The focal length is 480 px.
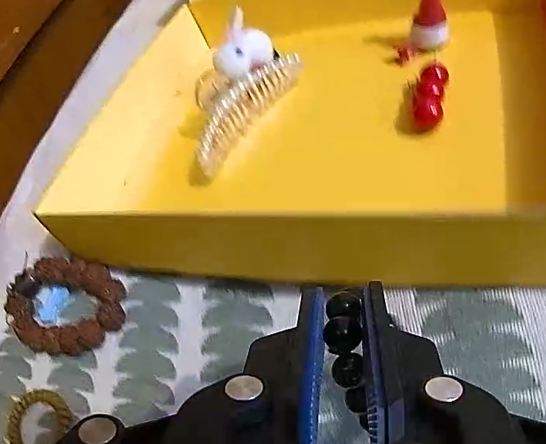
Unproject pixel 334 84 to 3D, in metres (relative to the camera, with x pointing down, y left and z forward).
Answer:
(-0.100, -0.044, 0.336)

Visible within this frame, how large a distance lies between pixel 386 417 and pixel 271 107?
29.7 cm

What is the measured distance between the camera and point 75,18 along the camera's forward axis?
1.163 m

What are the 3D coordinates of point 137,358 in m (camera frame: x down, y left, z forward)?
(0.085, 0.086, 0.284)

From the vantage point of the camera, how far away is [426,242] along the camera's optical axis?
19.0cm

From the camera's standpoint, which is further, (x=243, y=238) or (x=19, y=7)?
(x=19, y=7)

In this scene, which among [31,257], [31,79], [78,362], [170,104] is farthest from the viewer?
[31,79]

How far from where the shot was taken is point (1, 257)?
39.8 cm

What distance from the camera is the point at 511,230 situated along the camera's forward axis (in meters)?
0.168

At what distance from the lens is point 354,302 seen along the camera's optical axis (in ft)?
0.402

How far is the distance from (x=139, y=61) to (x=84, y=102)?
143mm

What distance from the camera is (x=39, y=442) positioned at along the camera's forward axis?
265mm

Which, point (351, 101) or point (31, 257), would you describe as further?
point (31, 257)

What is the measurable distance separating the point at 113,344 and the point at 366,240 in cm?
18.7

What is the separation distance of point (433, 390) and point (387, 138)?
8.82 inches

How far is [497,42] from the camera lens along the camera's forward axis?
30.2cm

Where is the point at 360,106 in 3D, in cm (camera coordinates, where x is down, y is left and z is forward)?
(-7.7, -5.8, 31.0)

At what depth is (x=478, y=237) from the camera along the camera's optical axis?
0.177m

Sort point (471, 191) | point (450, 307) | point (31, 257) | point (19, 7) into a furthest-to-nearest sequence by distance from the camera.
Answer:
point (19, 7) > point (31, 257) > point (471, 191) > point (450, 307)

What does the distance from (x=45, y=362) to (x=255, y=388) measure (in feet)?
0.931

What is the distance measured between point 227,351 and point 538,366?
0.163 m

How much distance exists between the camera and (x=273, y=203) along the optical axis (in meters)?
0.289

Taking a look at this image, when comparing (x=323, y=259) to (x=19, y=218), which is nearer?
(x=323, y=259)
